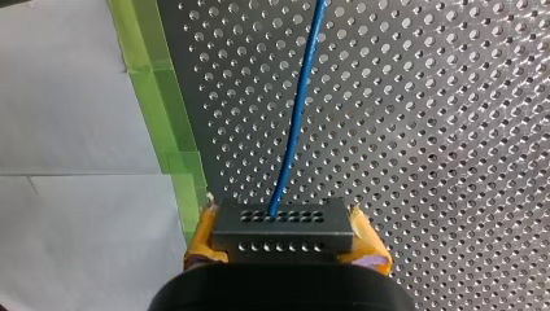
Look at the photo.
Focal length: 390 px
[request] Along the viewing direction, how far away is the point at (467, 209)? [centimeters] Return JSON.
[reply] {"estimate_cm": 43.7}
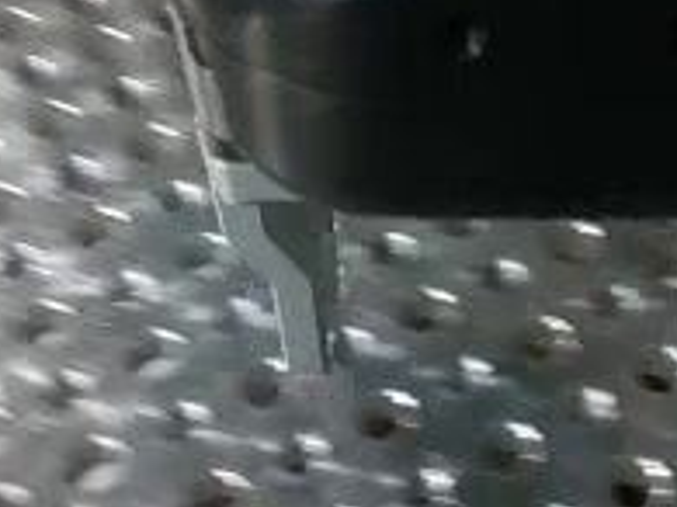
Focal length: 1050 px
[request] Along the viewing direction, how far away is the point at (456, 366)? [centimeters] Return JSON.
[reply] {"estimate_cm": 16.8}
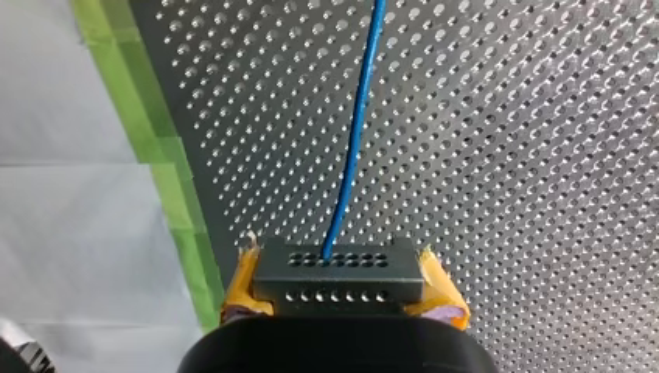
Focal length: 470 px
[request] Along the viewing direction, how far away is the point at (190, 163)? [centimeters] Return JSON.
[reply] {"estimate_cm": 46.9}
